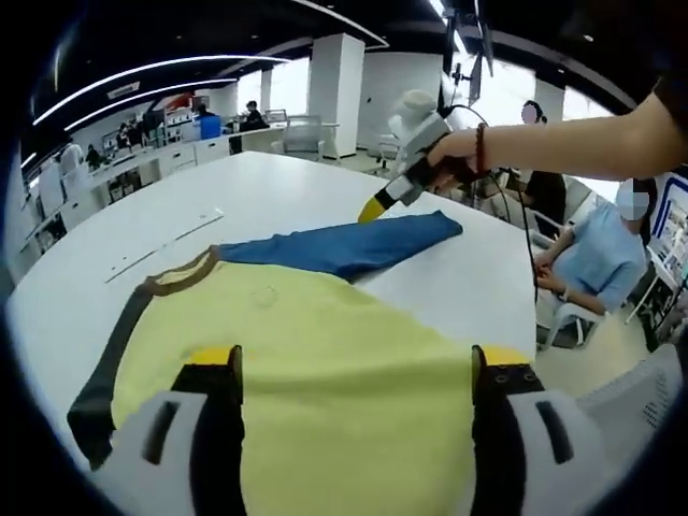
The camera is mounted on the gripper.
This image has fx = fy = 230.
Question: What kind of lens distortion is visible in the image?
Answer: Wide-angle fisheye distortion

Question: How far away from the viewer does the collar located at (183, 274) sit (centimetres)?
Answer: 25.0 centimetres

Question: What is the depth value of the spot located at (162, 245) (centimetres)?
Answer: 30.2 centimetres

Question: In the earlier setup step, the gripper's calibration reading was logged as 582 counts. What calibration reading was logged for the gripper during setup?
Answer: 582 counts

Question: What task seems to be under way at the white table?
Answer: Grippers are being used to handle or fold a long-sleeved shirt.

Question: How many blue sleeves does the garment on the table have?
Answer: One

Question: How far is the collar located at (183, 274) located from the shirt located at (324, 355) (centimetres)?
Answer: 22.9 centimetres

